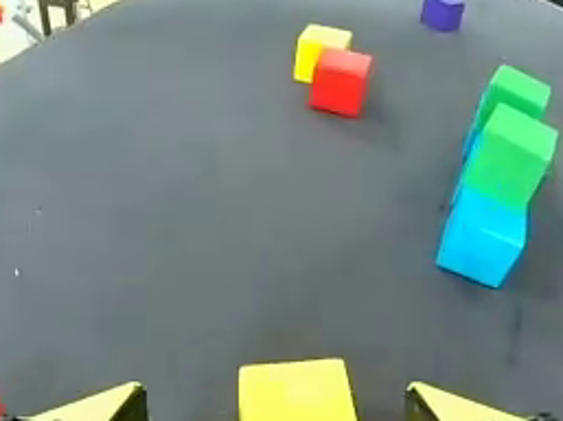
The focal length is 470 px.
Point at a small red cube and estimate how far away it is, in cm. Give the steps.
Position in the image: (345, 71)
Edge pixels: (315, 77), (366, 87)
Span in the image = √((366 − 315)² + (87 − 77)²) = 52 px
Physical span ≈ 3.0 cm
Distance from the camera = focal length × physical span ÷ span in the image = 470 × 3.0 ÷ 52 = 27.1 cm
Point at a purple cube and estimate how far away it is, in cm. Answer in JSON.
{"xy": [441, 12], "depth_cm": 38.7}
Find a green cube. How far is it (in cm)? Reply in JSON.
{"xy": [513, 152], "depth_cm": 16.4}
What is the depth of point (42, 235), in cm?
18.5
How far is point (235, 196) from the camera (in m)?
0.213
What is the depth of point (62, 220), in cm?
19.3
